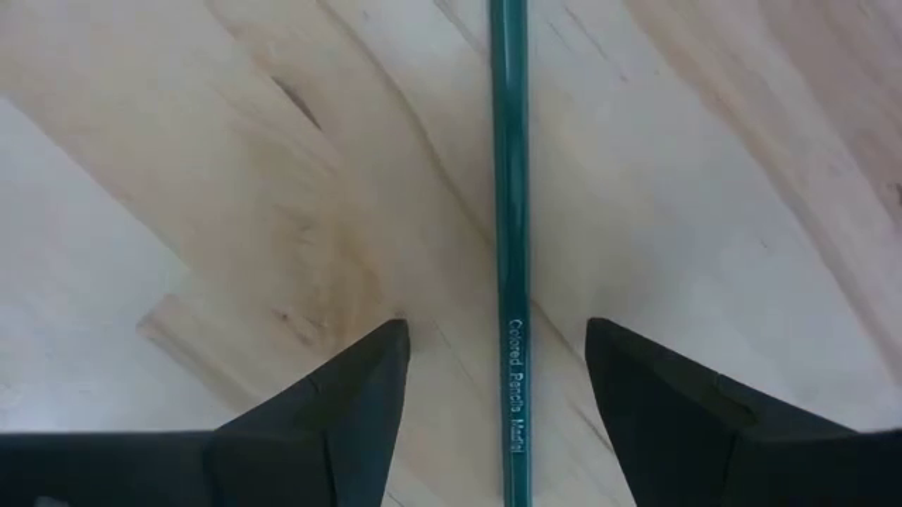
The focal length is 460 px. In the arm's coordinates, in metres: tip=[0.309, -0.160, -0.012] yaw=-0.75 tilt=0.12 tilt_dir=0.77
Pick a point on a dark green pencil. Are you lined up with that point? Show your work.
Dark green pencil: at (509, 168)
Where the gripper would land: (497, 334)
Error right in the picture ≈ 0.001 m
Error up in the picture ≈ 0.039 m
Picture right, in the arm's axes = (cos(yaw), sin(yaw)) = (cos(-0.75), sin(-0.75)) = (0.732, -0.682)
Picture up, in the arm's axes = (-sin(yaw), cos(yaw)) = (0.682, 0.732)
Move = error right · picture right + error up · picture up = 0.001 · (0.732, -0.682) + 0.039 · (0.682, 0.732) = (0.027, 0.028) m
Target = tip + move = (0.309, -0.160) + (0.027, 0.028) = (0.336, -0.132) m
Distance to move = √(0.027² + 0.028²) = 0.039 m
Lined up (within 0.02 m)? 0.039 ≥ 0.02, so no
